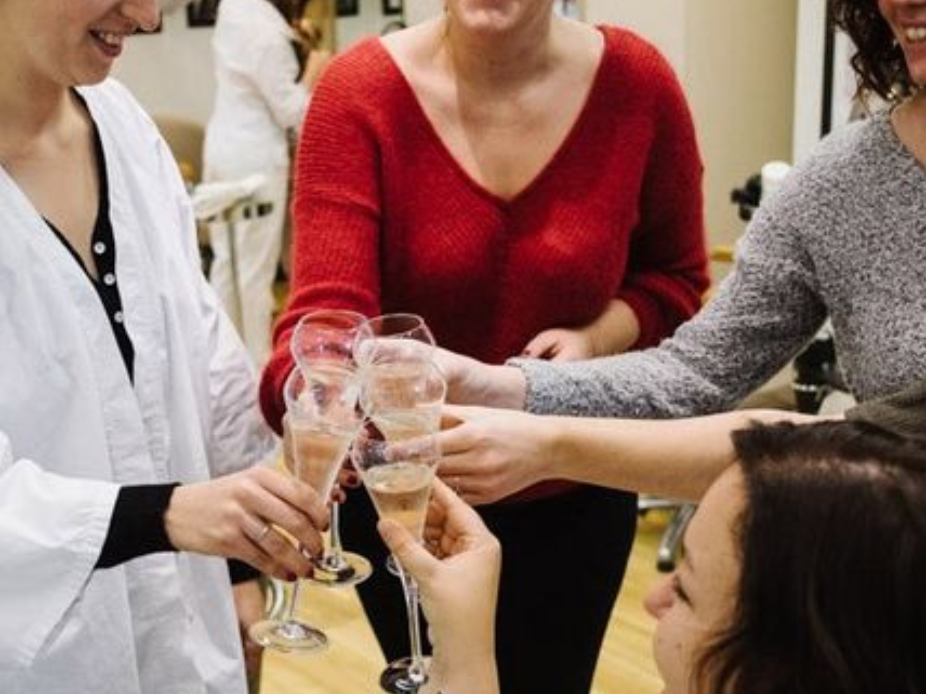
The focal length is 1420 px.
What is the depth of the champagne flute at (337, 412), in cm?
161.3
